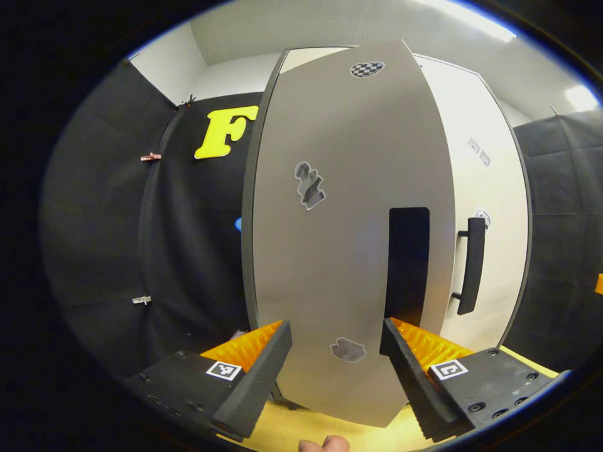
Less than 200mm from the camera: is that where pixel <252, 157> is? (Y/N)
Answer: N.
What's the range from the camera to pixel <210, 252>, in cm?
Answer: Approximately 82.3cm.
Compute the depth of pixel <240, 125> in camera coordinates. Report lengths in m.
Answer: Looks like 0.850m.
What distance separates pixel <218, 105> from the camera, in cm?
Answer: Somewhere near 85.5cm.
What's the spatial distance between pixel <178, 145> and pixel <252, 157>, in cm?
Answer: ~83.1cm
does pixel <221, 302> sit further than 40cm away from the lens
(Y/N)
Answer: Y.
